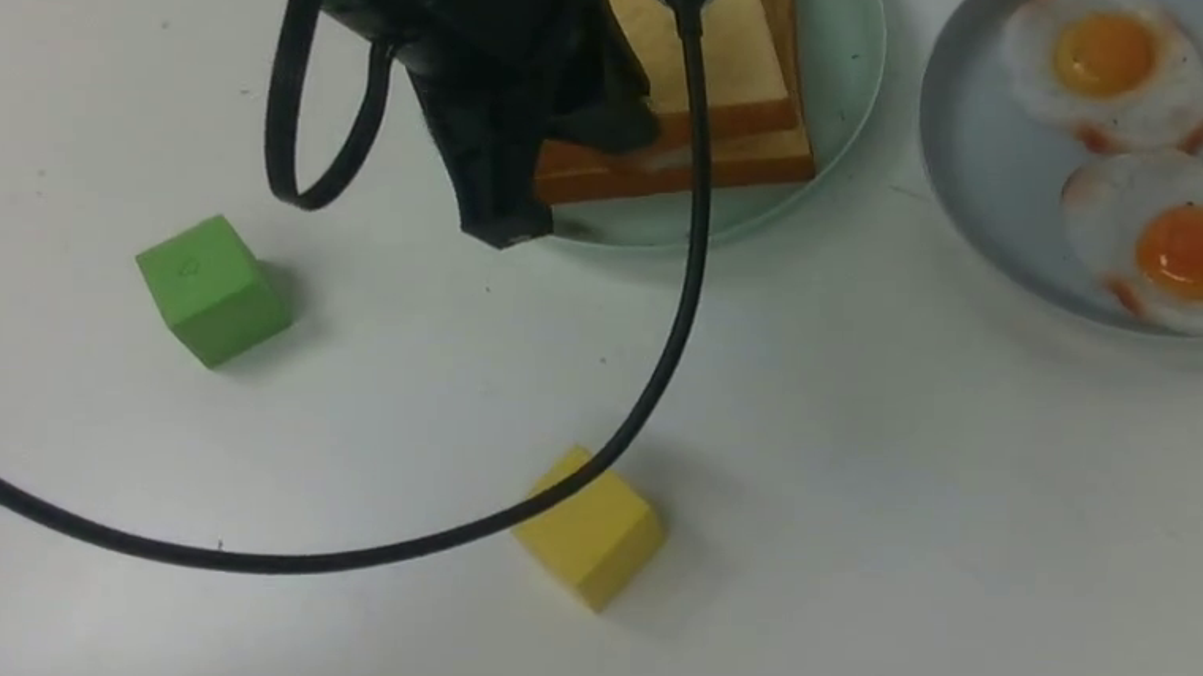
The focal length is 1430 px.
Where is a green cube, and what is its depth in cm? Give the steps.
Location: (208, 290)
Opposite edges: (184, 231), (250, 347)
Apparent span = sqrt((250 - 184)^2 + (347 - 231)^2) = 133 px
Real span: about 4.8 cm
Distance = focal length * real span / apparent span = 1430 * 4.8 / 133 = 51.6 cm
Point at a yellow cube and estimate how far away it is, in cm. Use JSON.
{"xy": [588, 535], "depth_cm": 45.3}
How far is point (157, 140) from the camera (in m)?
0.586
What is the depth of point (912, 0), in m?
0.594
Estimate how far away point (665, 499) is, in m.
0.496
